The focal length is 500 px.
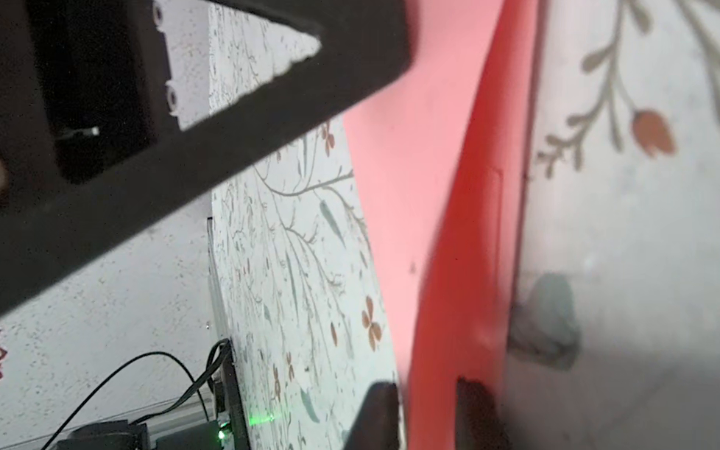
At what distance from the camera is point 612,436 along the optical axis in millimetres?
70

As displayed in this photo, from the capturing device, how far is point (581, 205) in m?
0.068

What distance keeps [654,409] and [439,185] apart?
0.159 ft

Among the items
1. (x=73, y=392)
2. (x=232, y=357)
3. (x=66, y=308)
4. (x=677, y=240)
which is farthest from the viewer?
(x=73, y=392)

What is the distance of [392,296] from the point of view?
130 mm

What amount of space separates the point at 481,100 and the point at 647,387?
4.6 centimetres

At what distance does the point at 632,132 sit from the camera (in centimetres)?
5.7

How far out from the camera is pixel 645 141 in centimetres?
5.6

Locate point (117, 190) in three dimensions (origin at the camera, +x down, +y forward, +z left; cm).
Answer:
(-0.6, 7.7, 3.4)

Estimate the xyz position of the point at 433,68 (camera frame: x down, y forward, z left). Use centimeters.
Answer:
(-2.7, 8.8, -1.4)

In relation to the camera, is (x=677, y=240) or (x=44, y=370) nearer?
(x=677, y=240)

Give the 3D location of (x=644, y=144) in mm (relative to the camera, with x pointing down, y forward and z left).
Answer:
(-9, 56, -35)

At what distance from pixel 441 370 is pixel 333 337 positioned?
9.5 centimetres

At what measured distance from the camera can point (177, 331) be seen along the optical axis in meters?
0.784

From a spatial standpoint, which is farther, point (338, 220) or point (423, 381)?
point (338, 220)

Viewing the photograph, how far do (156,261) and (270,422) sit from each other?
436 millimetres

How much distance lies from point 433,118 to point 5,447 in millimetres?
877

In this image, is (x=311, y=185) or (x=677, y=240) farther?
(x=311, y=185)

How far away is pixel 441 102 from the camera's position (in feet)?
0.288

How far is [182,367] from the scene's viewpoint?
0.768m

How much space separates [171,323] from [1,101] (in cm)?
74.2

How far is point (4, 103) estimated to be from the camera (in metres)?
0.075

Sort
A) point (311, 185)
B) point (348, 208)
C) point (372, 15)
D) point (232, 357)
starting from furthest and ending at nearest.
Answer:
point (232, 357) → point (311, 185) → point (348, 208) → point (372, 15)
